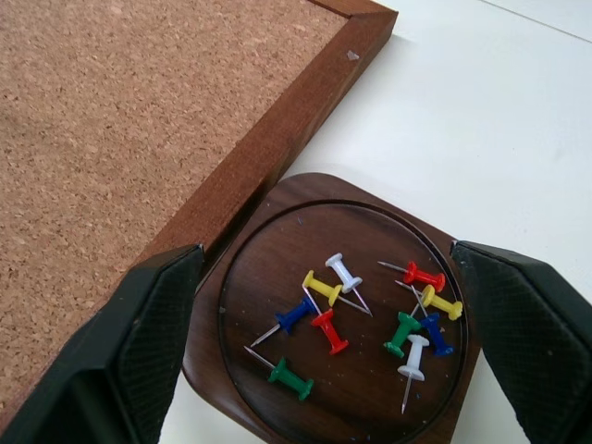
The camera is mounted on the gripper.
Looking at this photo, what's the depth of the small dark tray at (x=267, y=277)?
Answer: The small dark tray at (x=267, y=277) has a depth from the camera of 12.9 cm.
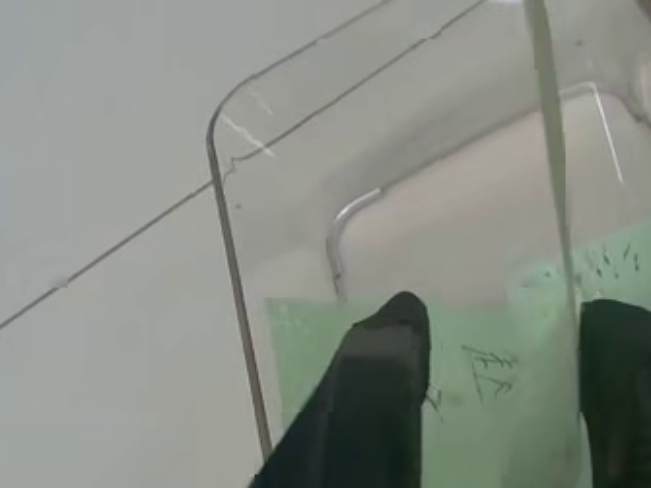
Looking at this photo, what's the depth of the spot at pixel (x=335, y=385)?
Answer: The spot at pixel (x=335, y=385) has a depth from the camera of 7.5 cm.
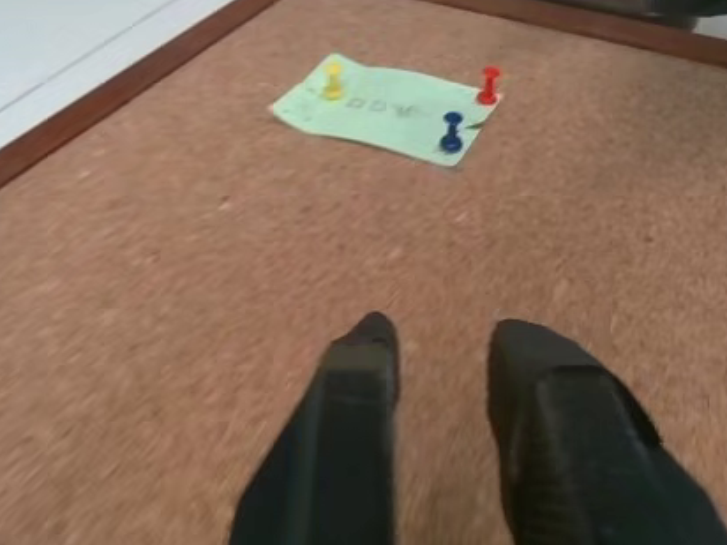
Looking at this photo, what's the depth of the spot at pixel (x=292, y=293)?
Answer: The spot at pixel (x=292, y=293) has a depth from the camera of 19.9 cm.
